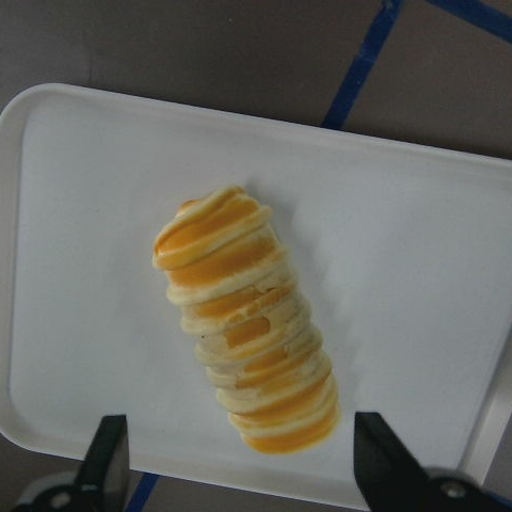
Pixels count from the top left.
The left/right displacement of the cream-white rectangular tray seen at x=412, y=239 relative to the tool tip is 10.0 centimetres to the right.
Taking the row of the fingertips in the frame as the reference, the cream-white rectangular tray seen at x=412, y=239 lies above it.
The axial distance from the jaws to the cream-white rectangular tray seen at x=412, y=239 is 11.2 centimetres.
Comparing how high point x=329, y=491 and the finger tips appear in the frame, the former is lower.
